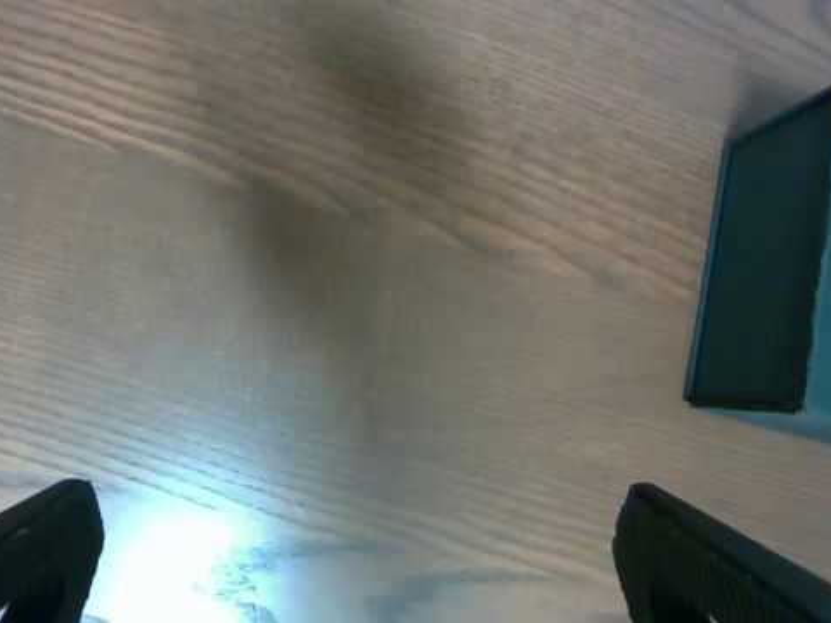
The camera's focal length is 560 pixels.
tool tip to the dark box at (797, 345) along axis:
184 mm
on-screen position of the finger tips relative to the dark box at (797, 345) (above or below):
Below
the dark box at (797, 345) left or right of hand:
Right
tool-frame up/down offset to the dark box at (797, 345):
Down 71 mm
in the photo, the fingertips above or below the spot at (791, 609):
Above
